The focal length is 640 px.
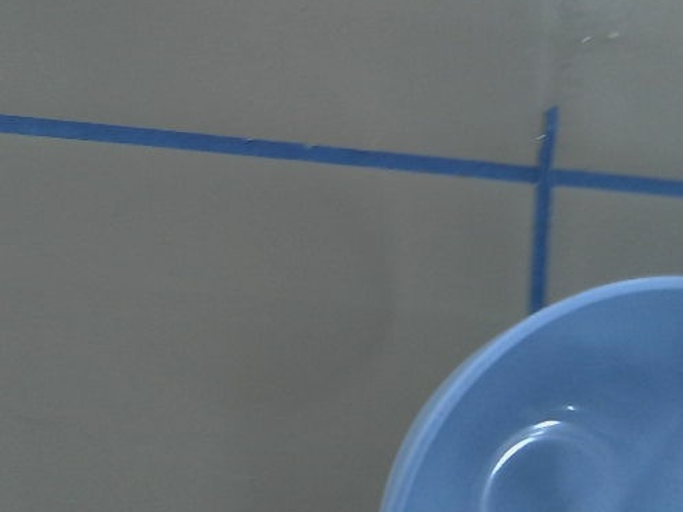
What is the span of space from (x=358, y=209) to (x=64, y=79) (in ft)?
0.57

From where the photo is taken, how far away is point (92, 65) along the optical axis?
341 mm

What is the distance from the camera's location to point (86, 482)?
32.5 cm

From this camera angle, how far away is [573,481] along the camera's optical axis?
0.21 meters

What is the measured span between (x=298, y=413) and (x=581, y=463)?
0.16 metres

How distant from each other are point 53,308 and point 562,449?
0.833ft

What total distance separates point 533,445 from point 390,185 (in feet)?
0.58

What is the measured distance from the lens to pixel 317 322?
34.2 centimetres

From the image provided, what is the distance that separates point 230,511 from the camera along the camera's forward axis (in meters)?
0.33

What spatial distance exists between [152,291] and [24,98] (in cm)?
12.4

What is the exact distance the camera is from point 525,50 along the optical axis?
36.4 centimetres

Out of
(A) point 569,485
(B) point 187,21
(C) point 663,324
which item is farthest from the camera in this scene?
(B) point 187,21

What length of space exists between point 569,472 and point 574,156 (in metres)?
0.21

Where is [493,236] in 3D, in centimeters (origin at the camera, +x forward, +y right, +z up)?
(35.5, 8.4, 1.1)

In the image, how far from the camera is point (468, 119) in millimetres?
358

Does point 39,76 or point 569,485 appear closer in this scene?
point 569,485

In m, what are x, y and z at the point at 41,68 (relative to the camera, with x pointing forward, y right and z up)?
(0.339, -0.161, 0.101)

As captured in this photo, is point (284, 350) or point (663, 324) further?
point (284, 350)

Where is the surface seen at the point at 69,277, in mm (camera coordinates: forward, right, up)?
(331, -142, -11)

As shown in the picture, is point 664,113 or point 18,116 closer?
point 18,116

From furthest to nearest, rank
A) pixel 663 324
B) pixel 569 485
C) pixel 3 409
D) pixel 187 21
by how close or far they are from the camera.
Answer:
pixel 187 21
pixel 3 409
pixel 569 485
pixel 663 324

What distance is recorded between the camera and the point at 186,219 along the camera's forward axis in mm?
339

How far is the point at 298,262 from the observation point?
34.3 centimetres
